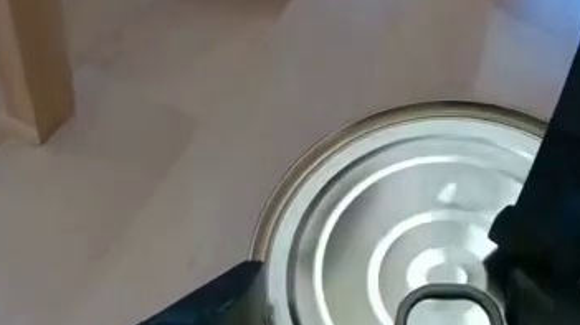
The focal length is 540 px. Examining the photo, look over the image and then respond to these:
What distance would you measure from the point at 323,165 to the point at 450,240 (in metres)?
0.034

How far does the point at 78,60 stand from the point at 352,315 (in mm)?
130

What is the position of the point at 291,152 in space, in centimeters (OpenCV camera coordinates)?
(0.1, -0.3, 17.9)

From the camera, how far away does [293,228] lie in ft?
0.390

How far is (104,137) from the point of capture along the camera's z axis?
6.58 inches

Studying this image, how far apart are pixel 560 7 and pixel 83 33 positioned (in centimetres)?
23.6

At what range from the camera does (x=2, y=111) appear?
0.536ft

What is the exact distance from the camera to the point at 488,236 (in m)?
0.106

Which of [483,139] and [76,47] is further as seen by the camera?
[76,47]

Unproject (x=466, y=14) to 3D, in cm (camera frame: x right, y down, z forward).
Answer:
(8.5, -7.1, 25.5)

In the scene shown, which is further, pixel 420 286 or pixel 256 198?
pixel 256 198

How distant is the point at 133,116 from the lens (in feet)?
0.572

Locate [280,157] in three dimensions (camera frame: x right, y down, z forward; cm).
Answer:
(-0.3, -0.1, 17.7)

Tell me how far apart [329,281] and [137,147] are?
83mm

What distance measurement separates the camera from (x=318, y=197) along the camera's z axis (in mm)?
121

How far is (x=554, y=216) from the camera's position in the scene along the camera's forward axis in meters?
0.098

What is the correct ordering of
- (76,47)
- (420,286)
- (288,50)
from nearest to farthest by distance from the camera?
(420,286), (76,47), (288,50)

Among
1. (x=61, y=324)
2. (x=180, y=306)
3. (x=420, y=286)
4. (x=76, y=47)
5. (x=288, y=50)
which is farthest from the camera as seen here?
(x=288, y=50)

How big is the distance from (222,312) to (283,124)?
4.41 inches

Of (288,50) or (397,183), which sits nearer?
(397,183)

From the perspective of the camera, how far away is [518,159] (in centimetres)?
11.8

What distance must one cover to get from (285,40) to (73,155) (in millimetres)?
93

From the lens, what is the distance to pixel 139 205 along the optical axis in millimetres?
155
